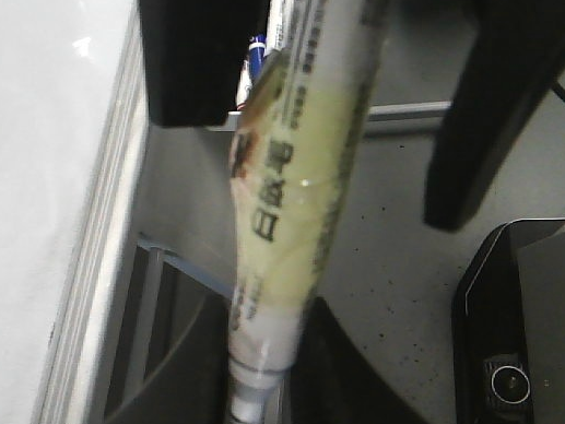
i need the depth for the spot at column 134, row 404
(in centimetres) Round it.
Approximately 7 centimetres
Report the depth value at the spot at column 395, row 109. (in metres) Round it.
Approximately 1.14 metres
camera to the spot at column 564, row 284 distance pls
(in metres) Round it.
Approximately 0.69 metres
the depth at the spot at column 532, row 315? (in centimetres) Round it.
Approximately 77 centimetres
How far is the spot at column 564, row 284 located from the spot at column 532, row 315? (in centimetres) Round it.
Approximately 9 centimetres
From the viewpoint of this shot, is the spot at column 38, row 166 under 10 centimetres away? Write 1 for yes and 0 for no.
0
